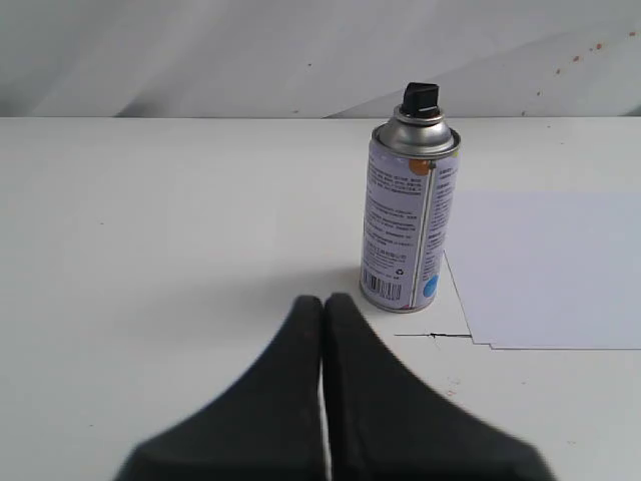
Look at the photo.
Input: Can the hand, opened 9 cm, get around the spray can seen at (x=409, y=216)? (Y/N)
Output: Y
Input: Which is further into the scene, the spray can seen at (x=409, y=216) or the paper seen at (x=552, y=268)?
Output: paper
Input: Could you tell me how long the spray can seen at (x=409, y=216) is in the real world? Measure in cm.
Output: 16.5
